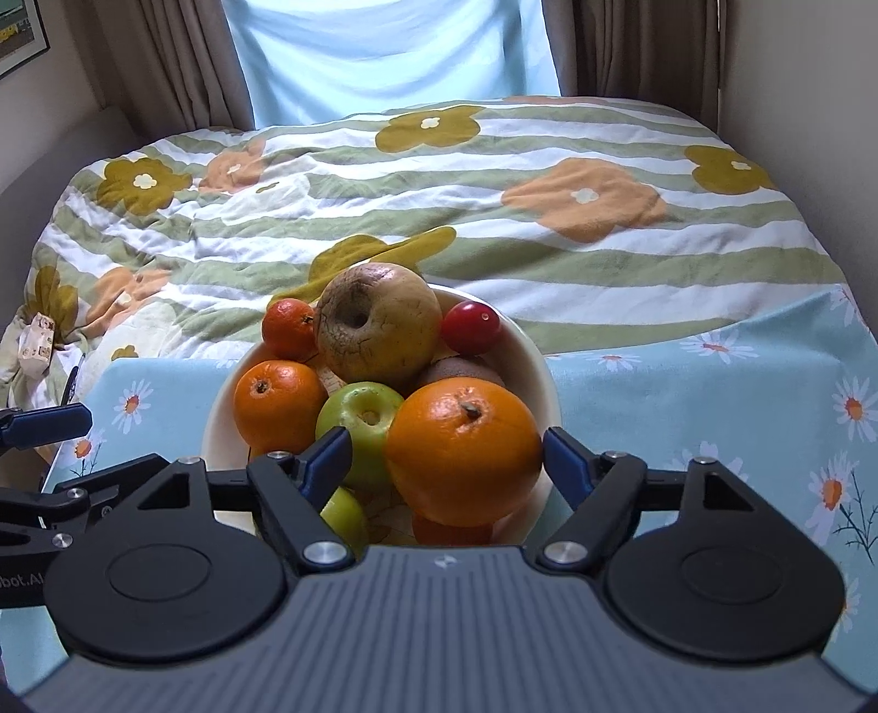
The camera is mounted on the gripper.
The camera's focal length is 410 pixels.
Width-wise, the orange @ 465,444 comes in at 4.9cm.
